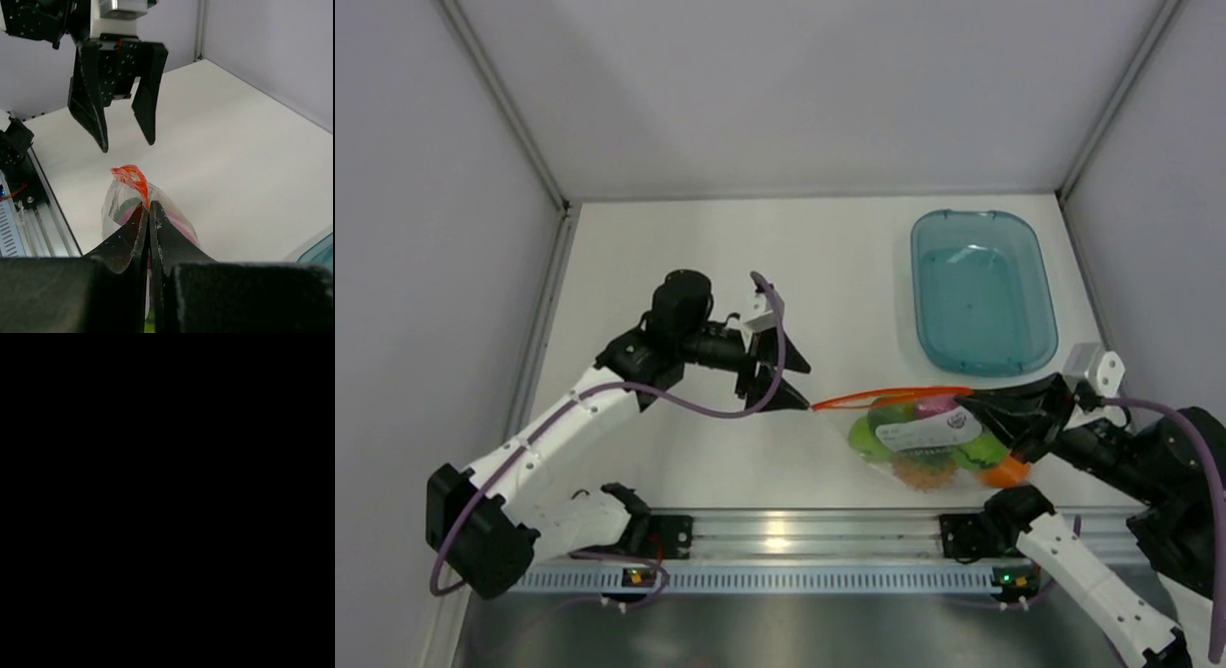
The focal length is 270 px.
Does the spot at [230, 187] lie beyond 30 in of the camera? (yes/no)
=> no
What distance is the spot at [262, 236] from the camera at?
=> approx. 21.2 in
Are the camera and the spot at [27, 81] separated by more than 19 in? (yes/no)
=> yes
How much distance separates the camera from the spot at [64, 53]?
=> approx. 31.8 in
Which is closer to where the photo was taken from, the spot at [89, 32] or the spot at [31, 236]?
=> the spot at [89, 32]
Check whether the distance from the camera to the spot at [11, 24] exceeds 24 in. (yes/no)
=> no
